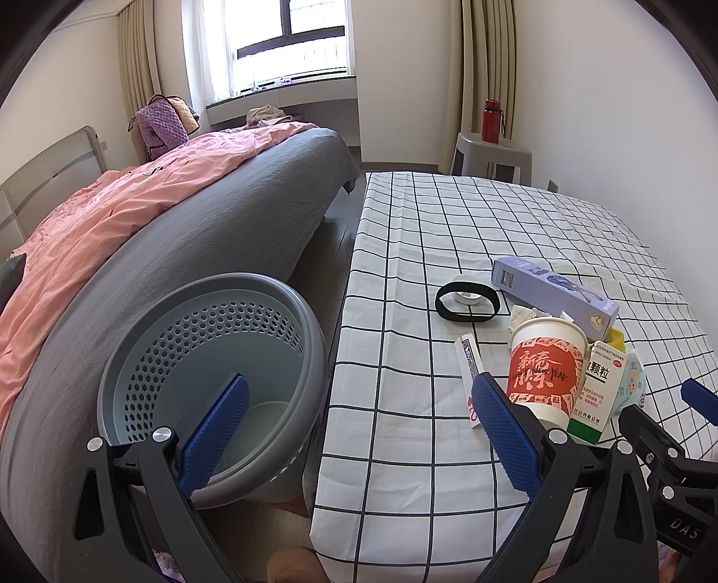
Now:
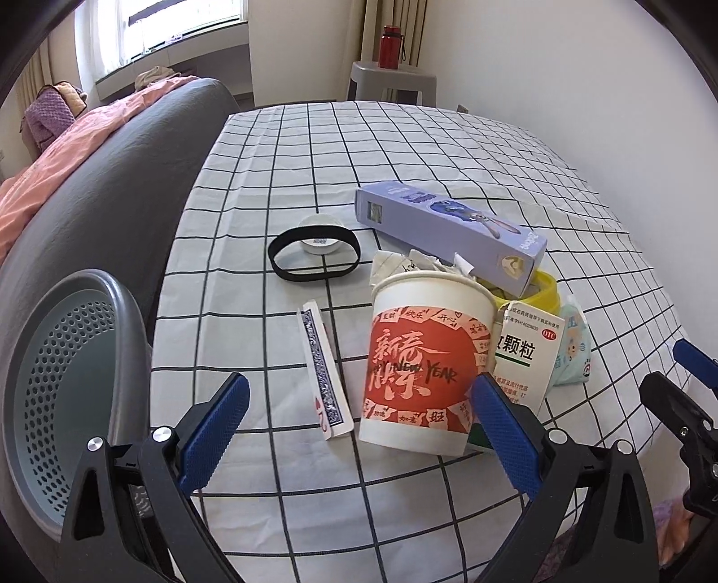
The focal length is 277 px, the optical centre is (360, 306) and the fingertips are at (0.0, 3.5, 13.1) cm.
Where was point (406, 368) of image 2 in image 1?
[540, 371]
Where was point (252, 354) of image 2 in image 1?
[422, 364]
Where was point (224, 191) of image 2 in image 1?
[385, 242]
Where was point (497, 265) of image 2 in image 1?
[588, 321]
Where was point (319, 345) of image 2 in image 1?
[474, 363]
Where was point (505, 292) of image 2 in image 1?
[591, 340]
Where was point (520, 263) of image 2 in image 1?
[602, 319]
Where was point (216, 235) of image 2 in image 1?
[387, 275]
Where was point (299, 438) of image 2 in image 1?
[453, 425]
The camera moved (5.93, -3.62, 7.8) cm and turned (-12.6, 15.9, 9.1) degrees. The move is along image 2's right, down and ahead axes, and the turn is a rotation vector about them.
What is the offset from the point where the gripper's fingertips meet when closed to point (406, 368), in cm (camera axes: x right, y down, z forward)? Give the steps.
Same point in image 1: (540, 371)
Lens distortion: too large to triangulate
Depth by eye ≈ 11.4 cm
Right of the camera = (x - centre x) × depth / focal length = (406 - 360) × 11.4 / 277 = 1.9 cm
Down from the camera = (y - centre y) × depth / focal length = (368 - 306) × 11.4 / 277 = 2.6 cm
From the fingertips = (right, down, depth) - fingertips = (1.9, 2.6, 11.4) - (0.0, 3.5, 13.1) = (1.9, -0.9, -1.7) cm
Between the fingers? maybe
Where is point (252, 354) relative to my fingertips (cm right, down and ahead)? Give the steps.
Same point in image 1: (422, 364)
Lens distortion: too large to triangulate
Depth by eye ≈ 16.5 cm
Right of the camera ≈ -6.8 cm
Down from the camera ≈ 3.1 cm
From the fingertips = (right, down, depth) - fingertips = (-6.8, 3.1, 16.5) - (0.0, 3.5, 13.1) = (-6.8, -0.4, 3.4) cm
Between the fingers? no
